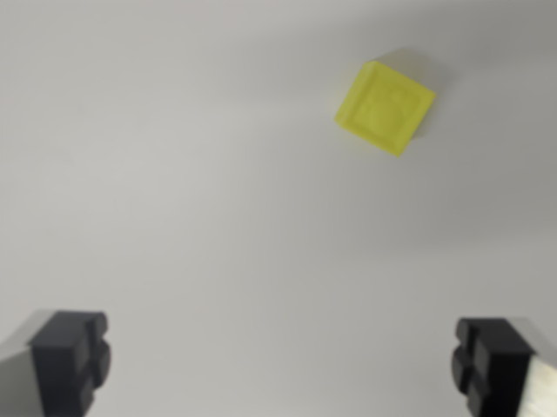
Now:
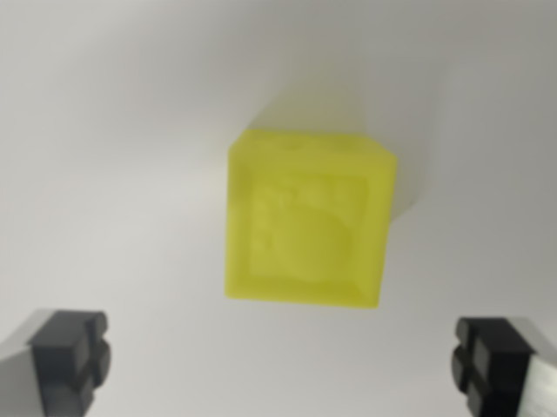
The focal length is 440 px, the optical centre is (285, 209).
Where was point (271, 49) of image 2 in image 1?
[392, 34]
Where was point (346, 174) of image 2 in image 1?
[413, 93]
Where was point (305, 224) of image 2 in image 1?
[387, 107]
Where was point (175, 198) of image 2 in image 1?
[313, 84]
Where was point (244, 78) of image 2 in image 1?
[374, 42]
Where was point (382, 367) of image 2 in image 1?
[369, 218]
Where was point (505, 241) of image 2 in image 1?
[455, 174]
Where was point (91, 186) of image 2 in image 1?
[278, 60]
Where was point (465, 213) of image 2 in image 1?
[443, 152]
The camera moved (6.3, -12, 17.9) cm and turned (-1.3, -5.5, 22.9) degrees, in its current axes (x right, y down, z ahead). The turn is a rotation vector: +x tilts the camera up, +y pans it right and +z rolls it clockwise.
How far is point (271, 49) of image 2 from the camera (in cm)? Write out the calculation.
In image 1: (392, 34)
Lens distortion: small
Corrected for the turn = (392, 34) rotated by (1.3, 5.5, -22.9) degrees = (356, -18)
Shift in x = 356 − 271 = 85 px
Pixels from centre = 356 − 285 = 71 px
Depth = (focal length × move right − pixels from centre × move ahead) ÷ shift = (440 × 6.3 − 71 × 17.9) ÷ 85 = (2772 − 1270.9) ÷ 85 = 1501.1 ÷ 85 = 17.7 cm
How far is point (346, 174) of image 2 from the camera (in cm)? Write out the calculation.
In image 1: (413, 93)
Lens distortion: small
Corrected for the turn = (413, 93) rotated by (1.3, 5.5, -22.9) degrees = (400, 28)
Shift in y = 28 − 174 = -146 px
Pixels from centre = 28 − 209 = -181 px
Depth = (focal length × move down − pixels from centre × move ahead) ÷ shift = (440 × (-12) − (-181) × 17.9) ÷ (-146) = (-5280 − (-3239.9)) ÷ (-146) = -2040.1 ÷ (-146) = 14.0 cm
